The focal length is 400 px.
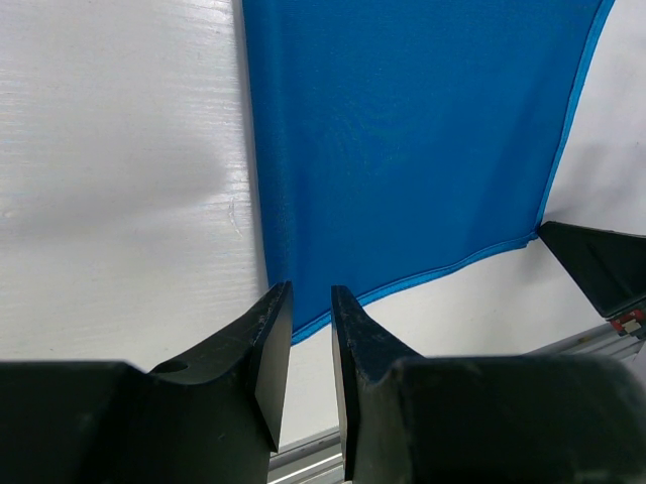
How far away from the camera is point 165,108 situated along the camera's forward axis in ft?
0.516

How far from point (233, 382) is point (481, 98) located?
23.2cm

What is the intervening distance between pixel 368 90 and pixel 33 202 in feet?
0.503

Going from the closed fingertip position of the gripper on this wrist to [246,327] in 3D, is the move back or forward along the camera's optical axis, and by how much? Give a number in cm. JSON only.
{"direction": "back", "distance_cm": 5.1}

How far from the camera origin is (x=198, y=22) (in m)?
0.150

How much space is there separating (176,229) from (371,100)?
11.5 centimetres

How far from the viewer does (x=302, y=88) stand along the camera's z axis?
7.05 inches

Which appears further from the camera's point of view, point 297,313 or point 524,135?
point 524,135

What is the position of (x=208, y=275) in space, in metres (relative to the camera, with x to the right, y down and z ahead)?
(-0.060, 0.014, 0.200)

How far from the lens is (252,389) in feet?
0.256

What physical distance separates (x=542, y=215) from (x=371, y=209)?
18.5 centimetres

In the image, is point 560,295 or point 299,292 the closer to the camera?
point 299,292

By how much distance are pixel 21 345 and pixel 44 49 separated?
12.1 cm

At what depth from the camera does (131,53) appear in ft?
0.471

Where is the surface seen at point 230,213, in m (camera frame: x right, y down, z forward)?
(-0.046, -0.017, 0.192)

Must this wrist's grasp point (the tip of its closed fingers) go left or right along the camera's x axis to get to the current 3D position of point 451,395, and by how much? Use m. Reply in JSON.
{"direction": "right", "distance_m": 0.016}

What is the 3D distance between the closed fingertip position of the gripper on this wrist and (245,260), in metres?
0.069

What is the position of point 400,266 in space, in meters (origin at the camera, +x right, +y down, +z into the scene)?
(0.050, 0.013, 0.266)

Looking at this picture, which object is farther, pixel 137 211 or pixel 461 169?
pixel 461 169

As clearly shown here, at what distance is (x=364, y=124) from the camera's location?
203mm

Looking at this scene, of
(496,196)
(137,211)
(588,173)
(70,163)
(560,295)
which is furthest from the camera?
(560,295)

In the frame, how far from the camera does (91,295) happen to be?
6.90 inches

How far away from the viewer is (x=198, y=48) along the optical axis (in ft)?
0.505

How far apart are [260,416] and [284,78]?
142mm

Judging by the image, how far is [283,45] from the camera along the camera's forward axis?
16.7 cm

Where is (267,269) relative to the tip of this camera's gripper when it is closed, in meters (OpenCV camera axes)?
(-0.026, -0.004, 0.066)

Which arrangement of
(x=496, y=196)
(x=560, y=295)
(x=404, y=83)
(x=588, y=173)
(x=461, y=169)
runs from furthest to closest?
1. (x=560, y=295)
2. (x=588, y=173)
3. (x=496, y=196)
4. (x=461, y=169)
5. (x=404, y=83)
